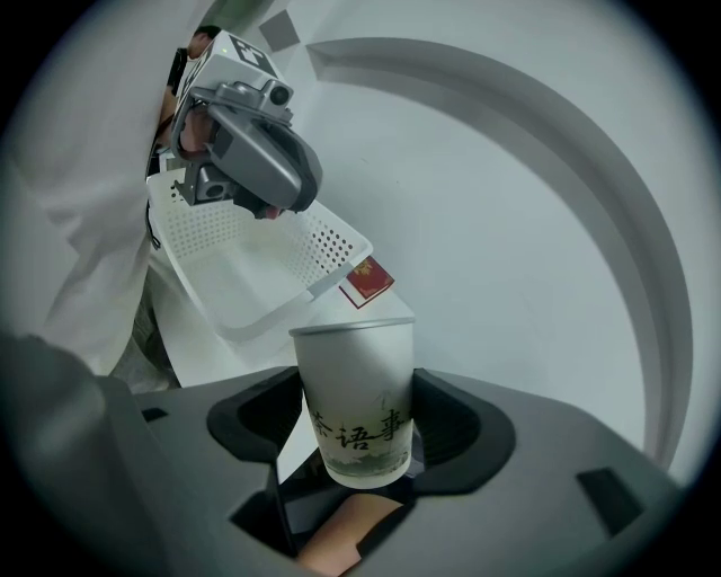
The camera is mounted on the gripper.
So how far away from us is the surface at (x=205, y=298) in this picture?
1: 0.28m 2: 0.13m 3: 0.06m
1

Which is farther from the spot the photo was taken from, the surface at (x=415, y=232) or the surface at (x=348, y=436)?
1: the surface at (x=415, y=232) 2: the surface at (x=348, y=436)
1

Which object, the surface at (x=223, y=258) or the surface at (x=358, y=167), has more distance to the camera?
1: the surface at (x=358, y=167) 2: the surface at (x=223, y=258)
1

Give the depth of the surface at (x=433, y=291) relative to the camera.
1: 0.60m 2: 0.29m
1

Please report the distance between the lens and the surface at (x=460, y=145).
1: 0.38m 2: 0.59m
1

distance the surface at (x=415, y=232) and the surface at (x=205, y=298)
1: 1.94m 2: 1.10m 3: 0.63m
3

